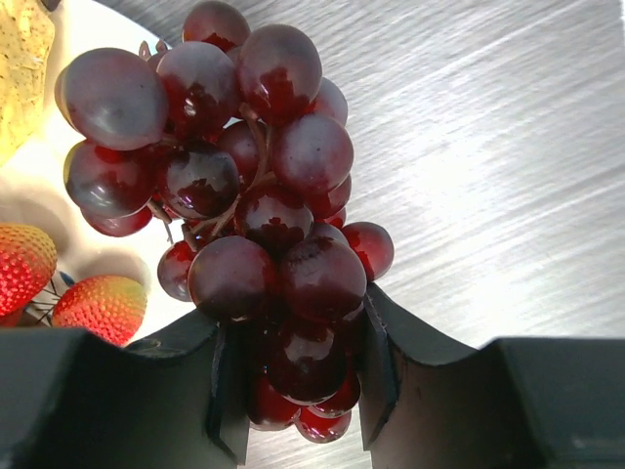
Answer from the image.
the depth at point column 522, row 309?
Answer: 221 mm.
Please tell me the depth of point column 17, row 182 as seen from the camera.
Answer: 176 mm.
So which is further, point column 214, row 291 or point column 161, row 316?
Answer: Point column 161, row 316.
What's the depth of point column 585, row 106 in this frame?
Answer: 175 mm.
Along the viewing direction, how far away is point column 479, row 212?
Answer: 196 mm.
